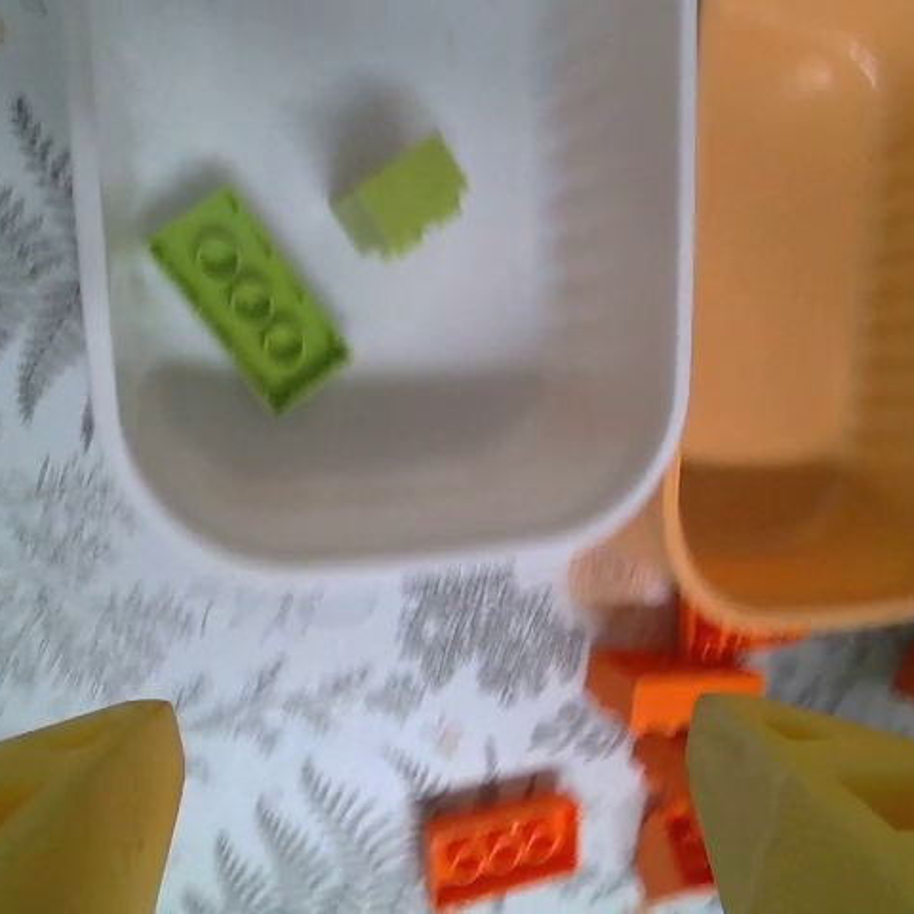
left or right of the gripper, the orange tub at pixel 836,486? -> Right
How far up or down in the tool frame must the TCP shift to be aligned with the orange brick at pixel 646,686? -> Down by 0.12 m
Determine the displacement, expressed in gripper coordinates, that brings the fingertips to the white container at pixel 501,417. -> Right by 0.03 m / down by 0.03 m / forward by 0.18 m
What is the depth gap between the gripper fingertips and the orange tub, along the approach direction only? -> About 0.23 m
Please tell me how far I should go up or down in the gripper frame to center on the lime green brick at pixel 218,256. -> Up by 0.03 m
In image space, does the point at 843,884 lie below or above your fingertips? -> Below
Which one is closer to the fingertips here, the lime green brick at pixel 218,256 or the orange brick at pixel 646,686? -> The lime green brick
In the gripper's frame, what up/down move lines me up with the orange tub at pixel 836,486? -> Down by 0.08 m
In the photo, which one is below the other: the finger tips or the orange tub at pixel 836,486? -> The finger tips
